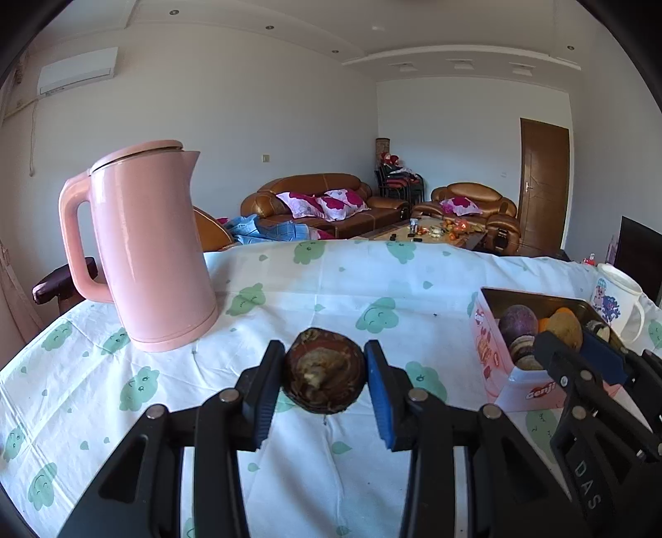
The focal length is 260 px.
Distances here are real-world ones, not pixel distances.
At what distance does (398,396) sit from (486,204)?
3.92 meters

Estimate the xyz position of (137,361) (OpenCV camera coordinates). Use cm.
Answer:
(-21.8, 9.2, 22.7)

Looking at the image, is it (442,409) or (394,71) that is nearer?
(442,409)

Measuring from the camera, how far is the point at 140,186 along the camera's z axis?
190 mm

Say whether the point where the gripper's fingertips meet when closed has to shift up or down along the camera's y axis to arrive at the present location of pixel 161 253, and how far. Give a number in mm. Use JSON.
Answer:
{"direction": "up", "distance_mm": 67}

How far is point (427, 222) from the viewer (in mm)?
2133

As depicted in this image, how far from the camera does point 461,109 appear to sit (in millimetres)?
3004

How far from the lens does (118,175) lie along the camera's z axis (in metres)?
0.17

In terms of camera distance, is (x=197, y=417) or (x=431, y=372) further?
(x=431, y=372)

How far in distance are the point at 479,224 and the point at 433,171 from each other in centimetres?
159.3

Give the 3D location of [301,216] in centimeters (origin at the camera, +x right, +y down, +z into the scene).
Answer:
(-21.4, -62.1, 231.0)

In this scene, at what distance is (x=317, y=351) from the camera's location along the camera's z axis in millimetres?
106

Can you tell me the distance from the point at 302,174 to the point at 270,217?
106.9cm

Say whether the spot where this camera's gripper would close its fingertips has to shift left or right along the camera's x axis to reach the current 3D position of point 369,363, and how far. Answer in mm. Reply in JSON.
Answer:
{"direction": "right", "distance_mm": 20}

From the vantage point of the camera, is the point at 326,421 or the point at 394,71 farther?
the point at 394,71

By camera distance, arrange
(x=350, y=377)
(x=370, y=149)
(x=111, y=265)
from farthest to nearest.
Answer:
(x=370, y=149), (x=111, y=265), (x=350, y=377)

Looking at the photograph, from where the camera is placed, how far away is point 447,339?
0.26 meters

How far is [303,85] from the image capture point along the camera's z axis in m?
2.65

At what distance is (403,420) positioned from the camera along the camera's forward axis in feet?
0.23

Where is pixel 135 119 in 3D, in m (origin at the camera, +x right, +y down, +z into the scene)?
(-1.683, -1.466, 1.427)

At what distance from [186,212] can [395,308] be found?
282 mm

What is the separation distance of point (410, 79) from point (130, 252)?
5.07 meters

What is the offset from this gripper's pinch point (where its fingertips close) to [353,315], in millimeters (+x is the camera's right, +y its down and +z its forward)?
(37, 5, 184)

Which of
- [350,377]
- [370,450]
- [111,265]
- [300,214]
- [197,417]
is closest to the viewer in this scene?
[197,417]

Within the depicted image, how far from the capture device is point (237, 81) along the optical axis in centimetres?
201.8

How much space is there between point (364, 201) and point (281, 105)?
175.3 centimetres

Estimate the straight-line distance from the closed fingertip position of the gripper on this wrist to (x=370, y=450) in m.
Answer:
0.09
